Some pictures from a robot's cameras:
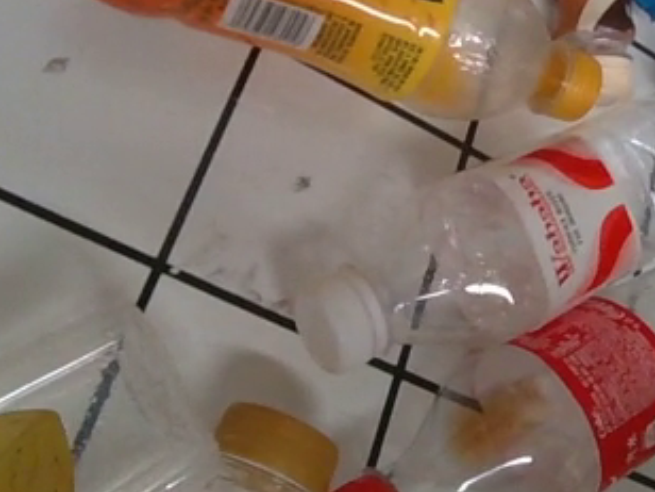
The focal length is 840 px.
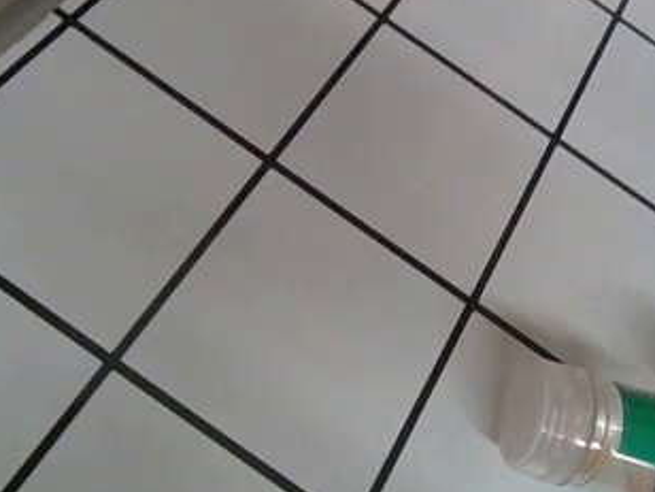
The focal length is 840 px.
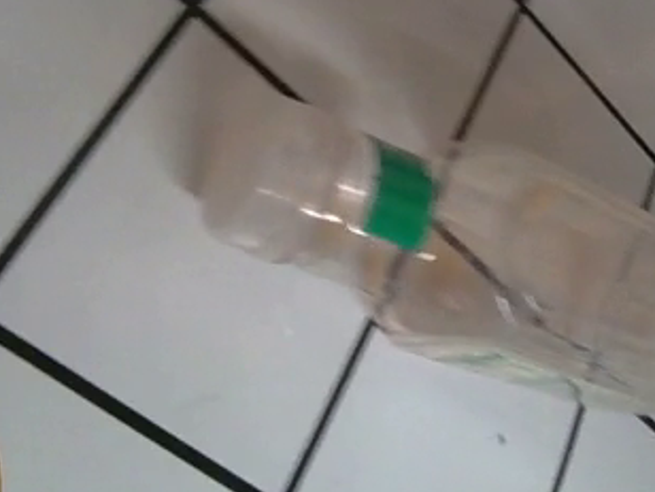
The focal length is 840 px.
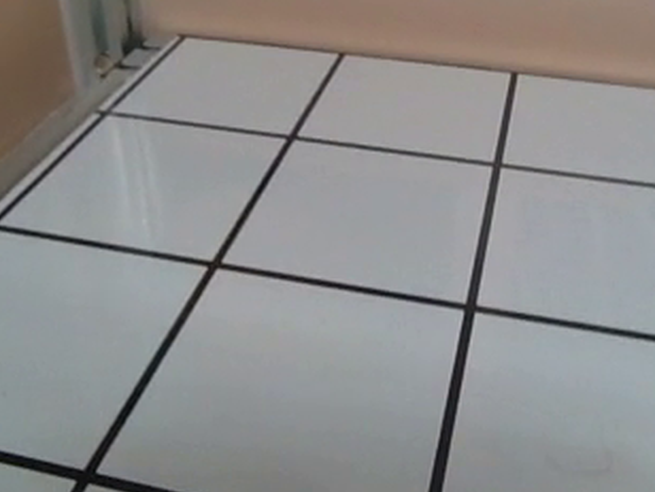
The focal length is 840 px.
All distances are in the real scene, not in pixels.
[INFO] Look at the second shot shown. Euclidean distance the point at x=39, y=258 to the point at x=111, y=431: 0.064 metres
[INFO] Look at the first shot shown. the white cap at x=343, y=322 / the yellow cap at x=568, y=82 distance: 0.143 metres
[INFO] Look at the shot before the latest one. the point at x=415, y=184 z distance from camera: 0.213 metres
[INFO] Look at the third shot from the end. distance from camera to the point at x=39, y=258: 0.297 metres
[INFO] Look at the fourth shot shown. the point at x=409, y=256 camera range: 0.334 metres
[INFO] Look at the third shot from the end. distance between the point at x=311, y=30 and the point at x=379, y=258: 0.111 metres
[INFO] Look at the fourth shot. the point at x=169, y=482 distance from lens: 0.254 metres
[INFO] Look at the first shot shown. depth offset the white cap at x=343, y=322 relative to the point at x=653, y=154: -0.047 metres
